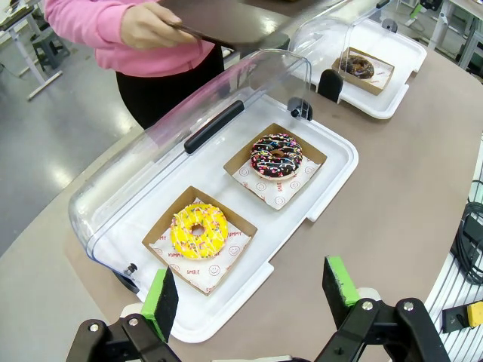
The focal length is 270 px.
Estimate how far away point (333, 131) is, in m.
0.547
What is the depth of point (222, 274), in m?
0.413
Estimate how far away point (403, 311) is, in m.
0.082
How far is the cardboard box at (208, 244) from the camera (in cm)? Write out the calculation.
Actual size ~ 14.1 cm
Edge pixels: (164, 212), (233, 263)
Apparent size = sqrt((233 - 164)**2 + (263 - 212)**2) = 86 px
Depth = focal length * actual size / apparent size = 270 * 14.1 / 86 = 44.3 cm
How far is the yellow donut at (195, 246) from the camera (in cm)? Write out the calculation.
Actual size ~ 9.1 cm
Edge pixels: (170, 231), (227, 231)
Apparent size = 227 - 170 = 57 px
Depth = focal length * actual size / apparent size = 270 * 9.1 / 57 = 43.1 cm
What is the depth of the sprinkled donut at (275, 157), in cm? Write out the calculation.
Actual size ~ 9.1 cm
Edge pixels: (250, 156), (302, 156)
Apparent size = 302 - 250 = 52 px
Depth = focal length * actual size / apparent size = 270 * 9.1 / 52 = 47.2 cm
